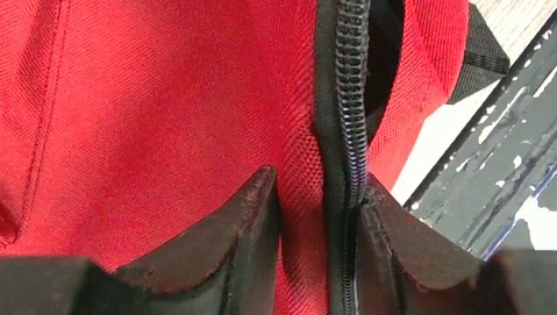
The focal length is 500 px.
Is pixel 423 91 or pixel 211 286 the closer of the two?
pixel 211 286

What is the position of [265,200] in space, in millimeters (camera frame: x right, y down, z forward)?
(-3, 9, 114)

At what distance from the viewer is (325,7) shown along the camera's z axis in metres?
0.101

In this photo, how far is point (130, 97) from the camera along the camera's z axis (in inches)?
7.88

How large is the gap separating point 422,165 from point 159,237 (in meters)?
0.148

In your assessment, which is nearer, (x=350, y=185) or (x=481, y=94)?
(x=350, y=185)

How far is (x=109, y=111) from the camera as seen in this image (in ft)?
0.659

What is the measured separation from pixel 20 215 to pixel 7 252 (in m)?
0.014

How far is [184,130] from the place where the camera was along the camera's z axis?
20.7cm

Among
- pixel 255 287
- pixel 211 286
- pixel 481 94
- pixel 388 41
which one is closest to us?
pixel 211 286

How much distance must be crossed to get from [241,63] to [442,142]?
5.42 inches

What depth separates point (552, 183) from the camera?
0.292 m

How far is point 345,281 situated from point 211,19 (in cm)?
11.4

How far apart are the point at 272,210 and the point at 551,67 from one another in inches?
9.06

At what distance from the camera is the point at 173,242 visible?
9.1 cm

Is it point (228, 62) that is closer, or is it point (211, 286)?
point (211, 286)

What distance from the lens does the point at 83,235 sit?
0.710ft

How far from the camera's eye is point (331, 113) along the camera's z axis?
10.8 cm

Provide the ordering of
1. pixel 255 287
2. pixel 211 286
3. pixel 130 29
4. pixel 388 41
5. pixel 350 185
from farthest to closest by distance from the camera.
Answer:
pixel 130 29, pixel 388 41, pixel 350 185, pixel 255 287, pixel 211 286

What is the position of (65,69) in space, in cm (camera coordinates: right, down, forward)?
(-7.8, -3.3, 19.1)

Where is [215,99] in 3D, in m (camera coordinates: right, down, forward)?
(-0.025, -0.024, 0.202)

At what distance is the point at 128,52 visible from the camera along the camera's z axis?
0.636 feet

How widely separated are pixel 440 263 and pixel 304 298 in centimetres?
6.4
